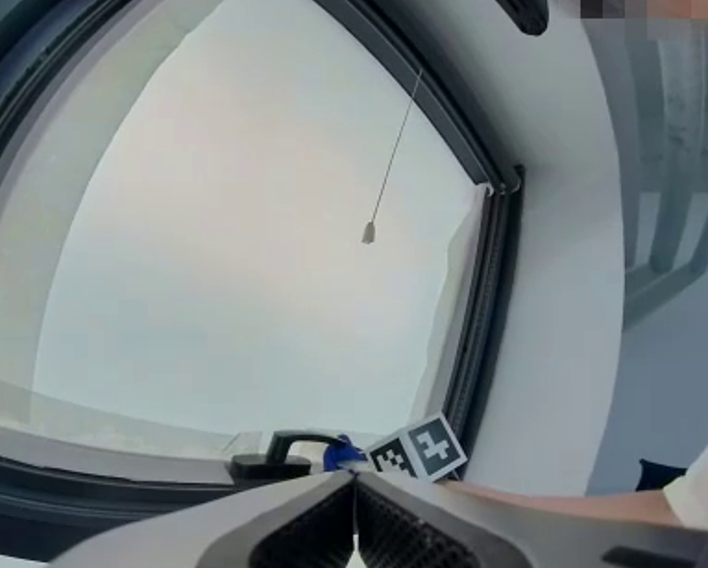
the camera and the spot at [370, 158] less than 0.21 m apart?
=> no
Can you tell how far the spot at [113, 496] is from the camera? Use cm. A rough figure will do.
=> I'd say 16 cm.
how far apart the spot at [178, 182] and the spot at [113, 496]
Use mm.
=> Around 329 mm.
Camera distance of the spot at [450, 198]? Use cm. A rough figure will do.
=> Maybe 64 cm.
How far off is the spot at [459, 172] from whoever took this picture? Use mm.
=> Estimated at 673 mm.
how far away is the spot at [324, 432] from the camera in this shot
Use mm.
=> That's 399 mm.
